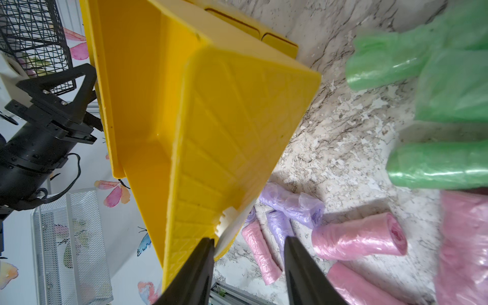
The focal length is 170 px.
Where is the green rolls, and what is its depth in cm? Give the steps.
Location: (433, 168)
Endpoints: (436, 142), (438, 188)
Size in the image = √((438 − 436)² + (188 − 142)²) = 46 px
Real size ≈ 3.5 cm
Distance from the camera = focal length × real size ÷ size in the image = 170 × 3.5 ÷ 46 = 12.9 cm
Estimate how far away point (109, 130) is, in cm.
17.0
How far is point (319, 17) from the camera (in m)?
0.216
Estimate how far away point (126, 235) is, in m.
0.583
